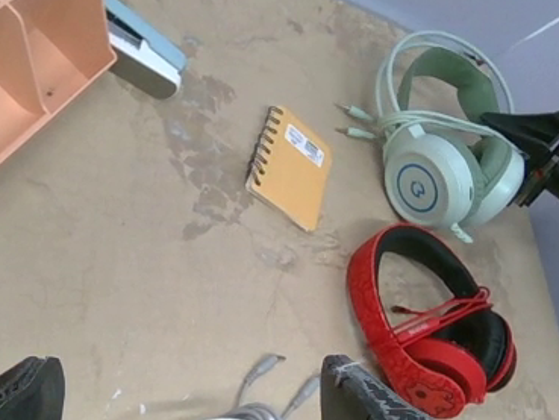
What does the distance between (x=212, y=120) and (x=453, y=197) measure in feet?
0.824

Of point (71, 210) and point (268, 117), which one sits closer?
point (71, 210)

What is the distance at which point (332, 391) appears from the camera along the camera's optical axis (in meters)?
0.131

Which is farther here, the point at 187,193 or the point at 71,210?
the point at 187,193

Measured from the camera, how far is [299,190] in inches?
24.27

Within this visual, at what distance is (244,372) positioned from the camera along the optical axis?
1.665 feet

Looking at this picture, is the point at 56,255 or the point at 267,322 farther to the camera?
the point at 267,322

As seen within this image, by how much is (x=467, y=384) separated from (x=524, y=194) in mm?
247

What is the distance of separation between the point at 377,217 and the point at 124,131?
0.297 metres

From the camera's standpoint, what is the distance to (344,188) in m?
0.675

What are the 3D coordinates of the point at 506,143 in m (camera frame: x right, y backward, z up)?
(0.235, -0.707, 0.068)

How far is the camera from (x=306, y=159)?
63.7 centimetres

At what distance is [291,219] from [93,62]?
0.221 metres

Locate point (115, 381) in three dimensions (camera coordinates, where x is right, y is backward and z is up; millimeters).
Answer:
(-113, -432, -117)

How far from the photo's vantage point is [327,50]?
748 millimetres

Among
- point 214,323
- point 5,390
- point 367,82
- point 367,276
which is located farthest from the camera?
point 367,82

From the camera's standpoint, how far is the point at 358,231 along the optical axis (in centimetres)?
66.5

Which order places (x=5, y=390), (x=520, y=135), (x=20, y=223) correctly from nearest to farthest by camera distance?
1. (x=5, y=390)
2. (x=20, y=223)
3. (x=520, y=135)

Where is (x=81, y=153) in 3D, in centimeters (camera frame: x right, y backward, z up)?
(-14.9, -48.2, 4.2)

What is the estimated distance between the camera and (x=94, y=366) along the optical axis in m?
0.426

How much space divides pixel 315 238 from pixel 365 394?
50.1cm

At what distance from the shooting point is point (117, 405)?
42.6 cm

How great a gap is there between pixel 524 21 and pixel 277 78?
47.5cm
